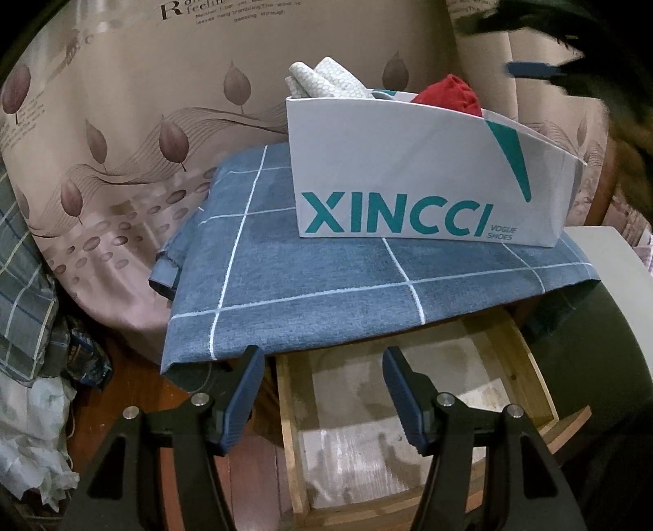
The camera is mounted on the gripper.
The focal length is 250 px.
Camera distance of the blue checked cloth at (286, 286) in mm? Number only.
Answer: 167
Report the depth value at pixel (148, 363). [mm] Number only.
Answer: 613
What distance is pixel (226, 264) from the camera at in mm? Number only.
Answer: 189
